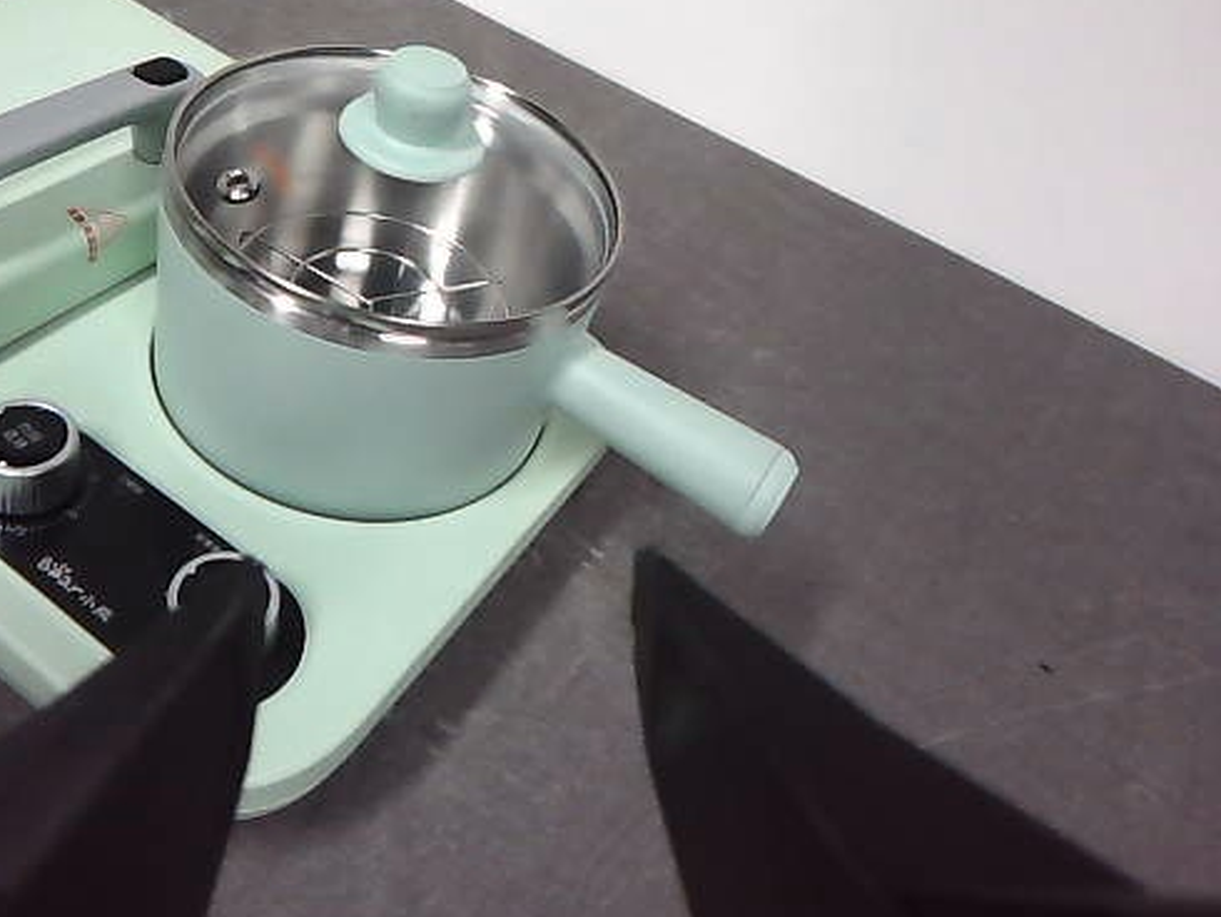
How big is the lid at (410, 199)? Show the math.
Real size ≈ 15.6 cm
Endpoints: (165, 199), (616, 199)
Apparent size = 616 - 165 = 451 px
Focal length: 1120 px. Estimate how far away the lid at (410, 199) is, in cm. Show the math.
Distance = focal length · real size / apparent size = 1120 · 15.6 / 451 = 38.7 cm
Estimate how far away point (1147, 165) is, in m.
0.636
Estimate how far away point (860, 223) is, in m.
0.711
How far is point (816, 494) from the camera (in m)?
0.520
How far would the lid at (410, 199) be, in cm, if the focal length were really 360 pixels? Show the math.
Distance = focal length · real size / apparent size = 360 · 15.6 / 451 = 12.5 cm
